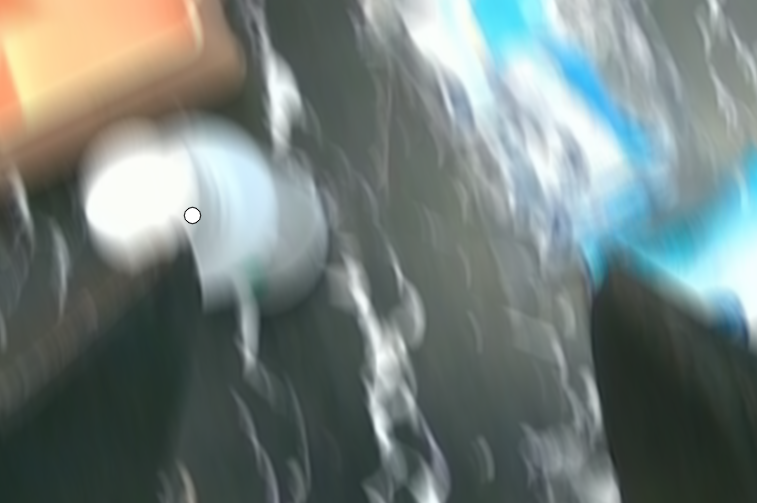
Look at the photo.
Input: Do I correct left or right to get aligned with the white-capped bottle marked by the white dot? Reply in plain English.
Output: Looks like left.
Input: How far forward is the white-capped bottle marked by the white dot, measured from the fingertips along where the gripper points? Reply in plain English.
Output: 4.7 cm along the approach axis.
